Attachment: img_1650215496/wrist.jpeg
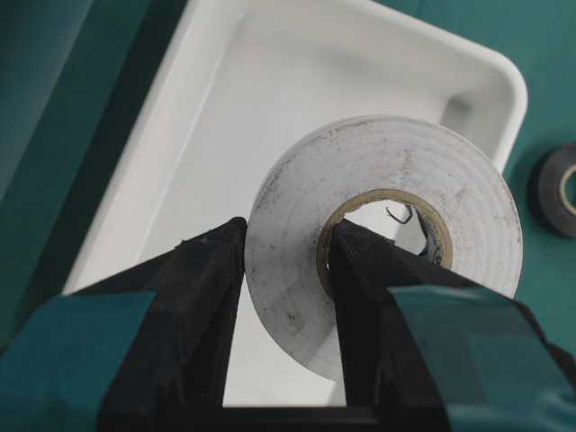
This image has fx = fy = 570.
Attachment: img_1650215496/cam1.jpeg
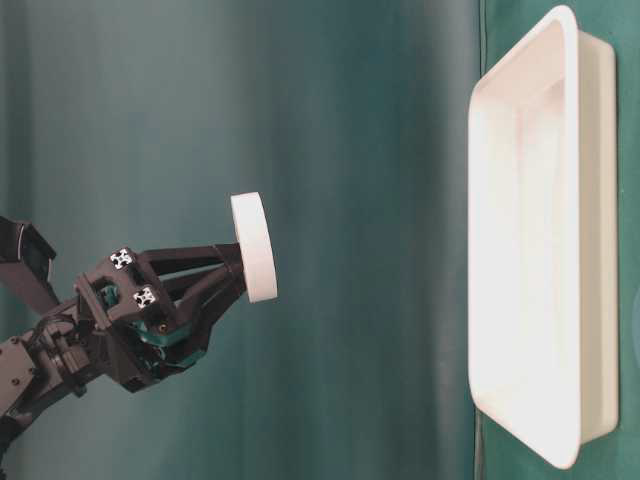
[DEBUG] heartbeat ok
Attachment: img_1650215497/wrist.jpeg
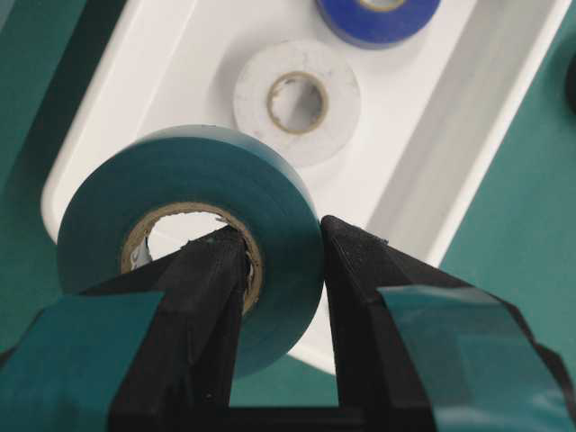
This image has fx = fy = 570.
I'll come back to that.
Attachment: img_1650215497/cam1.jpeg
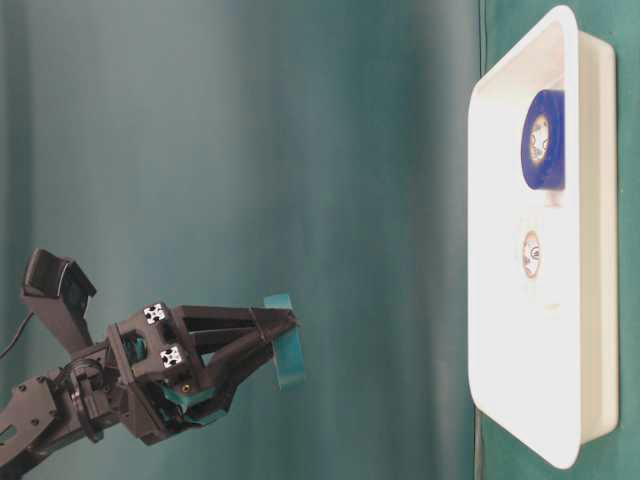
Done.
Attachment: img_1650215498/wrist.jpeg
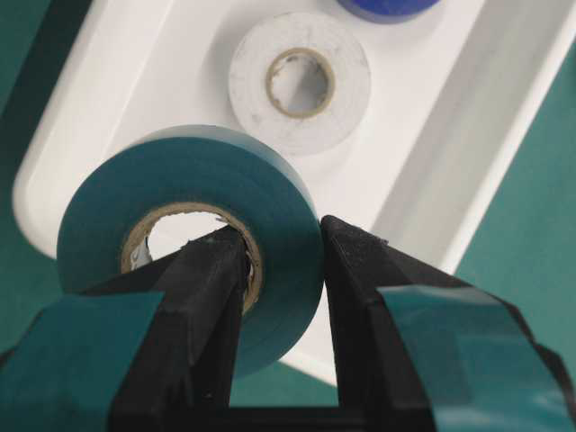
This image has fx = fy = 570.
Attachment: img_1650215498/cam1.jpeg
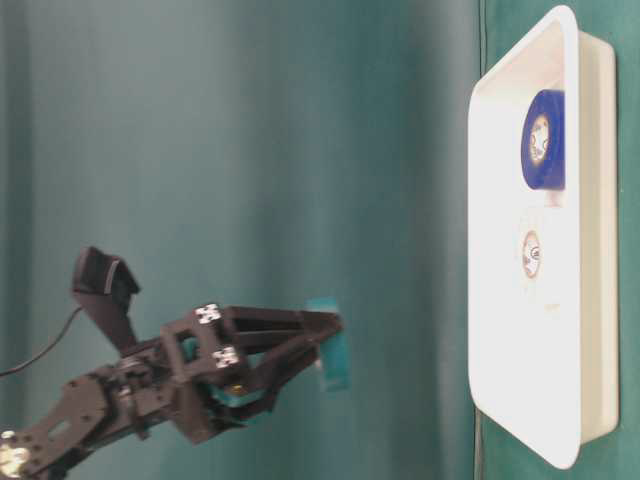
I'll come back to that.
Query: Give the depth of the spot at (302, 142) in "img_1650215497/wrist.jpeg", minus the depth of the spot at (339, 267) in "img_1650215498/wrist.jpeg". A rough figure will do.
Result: 228 mm
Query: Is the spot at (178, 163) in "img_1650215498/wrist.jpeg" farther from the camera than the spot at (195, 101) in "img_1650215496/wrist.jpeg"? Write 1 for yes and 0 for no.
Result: 0
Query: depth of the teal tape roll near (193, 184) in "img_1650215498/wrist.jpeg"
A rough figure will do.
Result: About 144 mm
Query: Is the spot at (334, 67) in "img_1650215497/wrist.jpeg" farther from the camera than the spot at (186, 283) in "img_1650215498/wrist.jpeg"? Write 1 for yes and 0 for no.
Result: 1
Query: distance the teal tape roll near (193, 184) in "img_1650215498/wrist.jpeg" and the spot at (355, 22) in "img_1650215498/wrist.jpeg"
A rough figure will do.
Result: About 224 mm
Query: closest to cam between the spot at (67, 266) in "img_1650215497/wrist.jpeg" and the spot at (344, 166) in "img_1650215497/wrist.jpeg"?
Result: The spot at (67, 266) in "img_1650215497/wrist.jpeg"
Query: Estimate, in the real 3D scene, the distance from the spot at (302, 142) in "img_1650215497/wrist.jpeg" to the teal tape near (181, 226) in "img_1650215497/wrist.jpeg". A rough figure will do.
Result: About 97 mm
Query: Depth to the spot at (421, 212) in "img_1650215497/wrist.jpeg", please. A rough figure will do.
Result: About 363 mm
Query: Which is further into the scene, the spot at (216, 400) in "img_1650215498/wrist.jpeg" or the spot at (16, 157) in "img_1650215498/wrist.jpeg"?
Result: The spot at (16, 157) in "img_1650215498/wrist.jpeg"
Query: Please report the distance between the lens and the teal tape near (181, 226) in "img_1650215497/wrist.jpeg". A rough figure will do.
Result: About 374 mm
